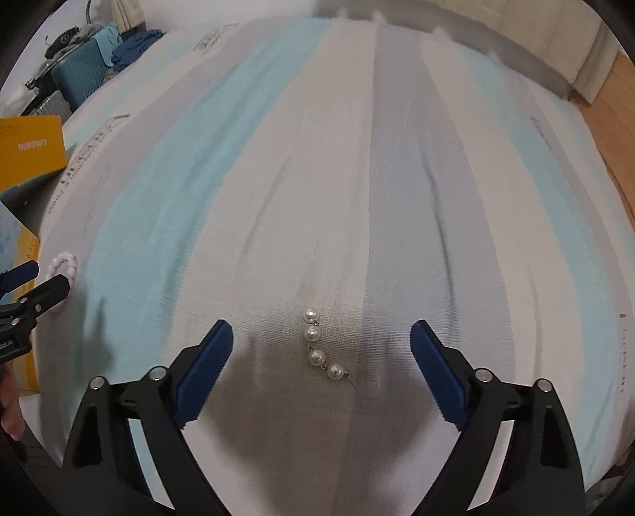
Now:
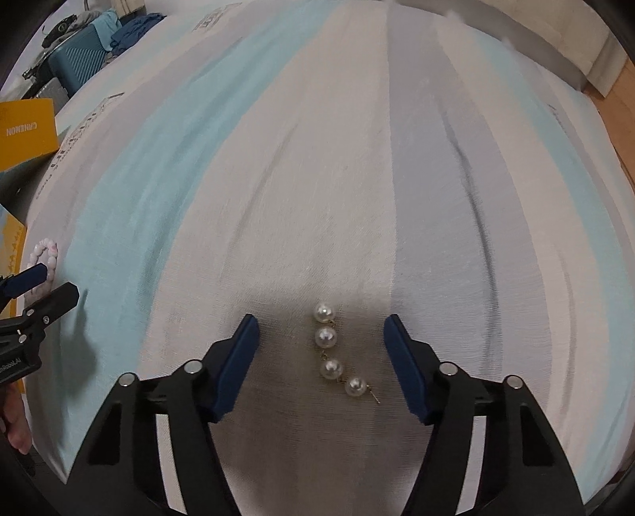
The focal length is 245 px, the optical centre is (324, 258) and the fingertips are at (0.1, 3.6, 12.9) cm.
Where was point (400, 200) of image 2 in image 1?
[375, 224]
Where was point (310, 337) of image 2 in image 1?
[300, 333]
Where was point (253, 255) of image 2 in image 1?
[257, 270]
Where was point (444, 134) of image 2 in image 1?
[419, 160]
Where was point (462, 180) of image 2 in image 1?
[431, 203]
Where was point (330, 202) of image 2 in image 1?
[318, 227]
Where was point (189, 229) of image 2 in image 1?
[203, 248]
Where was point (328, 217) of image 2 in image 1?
[316, 238]
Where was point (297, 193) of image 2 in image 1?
[292, 218]
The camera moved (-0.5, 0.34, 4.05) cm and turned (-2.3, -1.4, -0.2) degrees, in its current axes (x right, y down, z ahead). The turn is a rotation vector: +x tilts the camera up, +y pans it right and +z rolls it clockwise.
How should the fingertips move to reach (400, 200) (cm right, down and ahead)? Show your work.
Same point in image 1: (375, 224)
Lens distortion: too large to triangulate
Estimated depth ≈ 16.1 cm
Right of the camera ≈ 5.3 cm
Down from the camera ≈ -4.1 cm
From the fingertips = (right, down, depth) − fingertips = (5.3, -4.1, 16.1) − (0.1, 3.6, 12.9) = (5.2, -7.7, 3.2) cm
Between the fingers? no
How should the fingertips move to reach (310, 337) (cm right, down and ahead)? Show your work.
Same point in image 1: (300, 333)
Lens distortion: small
Without the rotation = (300, 333) rotated by (2.3, 1.4, 0.2) degrees = (306, 322)
Disparity in y = 322 − 337 = -15 px
Pixels from centre = 322 − 258 = 64 px
Depth = (focal length × move down − pixels from centre × move ahead) / disparity = (245 × 0.34 − 64 × 4.05) / (-15) = (83.3 − 259.2) / (-15) = -175.9 / (-15) = 11.7 cm
Right of the camera = (x − centre x) × depth / focal length = (310 − 324) × 11.7 / 245 = -0.7 cm
Down from the camera = (y − centre y) × depth / focal length = (337 − 258) × 11.7 / 245 = 3.8 cm
From the fingertips = (right, down, depth) − fingertips = (-0.7, 3.8, 11.7) − (0.1, 3.6, 12.9) = (-0.8, 0.2, -1.2) cm
Between the fingers? yes
